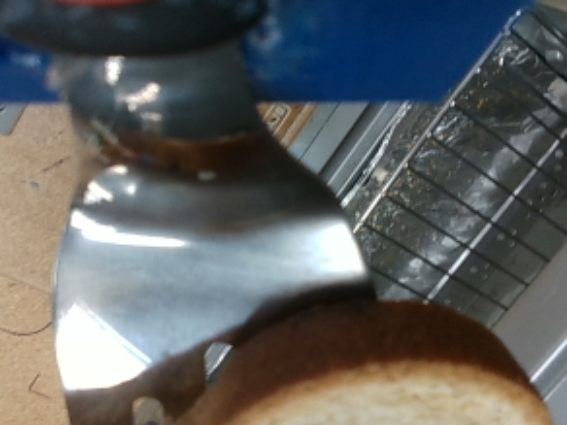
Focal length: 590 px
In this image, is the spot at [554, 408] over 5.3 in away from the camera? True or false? True.
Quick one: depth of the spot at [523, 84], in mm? 337 mm.
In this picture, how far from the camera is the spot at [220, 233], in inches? 3.1 in.
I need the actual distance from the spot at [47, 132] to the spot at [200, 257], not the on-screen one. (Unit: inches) 13.1 in.
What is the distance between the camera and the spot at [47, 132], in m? 0.379 m.
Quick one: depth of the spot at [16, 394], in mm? 458 mm.
